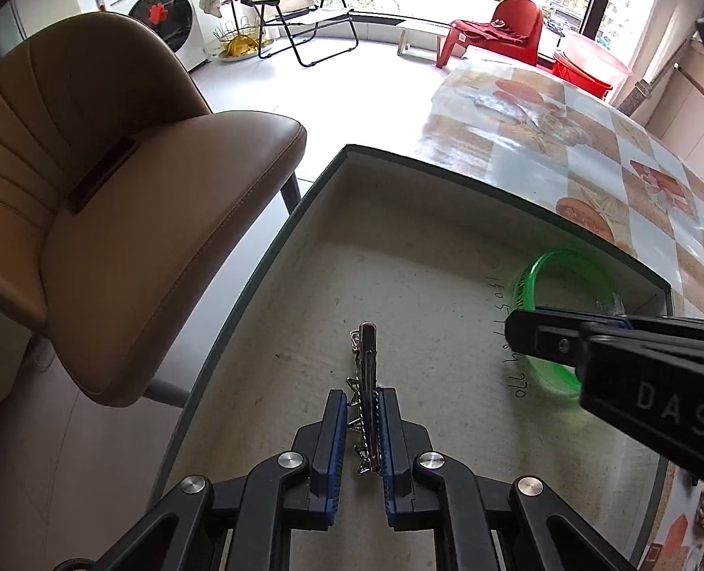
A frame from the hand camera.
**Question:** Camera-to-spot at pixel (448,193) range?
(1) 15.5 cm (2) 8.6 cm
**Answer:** (1)

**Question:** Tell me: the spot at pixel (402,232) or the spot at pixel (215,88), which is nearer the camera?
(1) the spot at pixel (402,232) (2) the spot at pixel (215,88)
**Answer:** (1)

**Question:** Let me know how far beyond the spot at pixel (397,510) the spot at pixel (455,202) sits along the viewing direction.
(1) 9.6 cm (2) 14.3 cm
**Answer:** (1)

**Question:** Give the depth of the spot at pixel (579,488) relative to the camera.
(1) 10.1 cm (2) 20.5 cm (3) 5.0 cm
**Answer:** (1)

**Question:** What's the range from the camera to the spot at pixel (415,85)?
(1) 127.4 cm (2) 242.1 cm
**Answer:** (1)

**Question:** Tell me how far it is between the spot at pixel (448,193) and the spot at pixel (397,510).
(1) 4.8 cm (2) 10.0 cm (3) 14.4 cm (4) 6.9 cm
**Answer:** (3)

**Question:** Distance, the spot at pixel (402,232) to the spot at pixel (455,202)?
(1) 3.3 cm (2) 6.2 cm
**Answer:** (1)

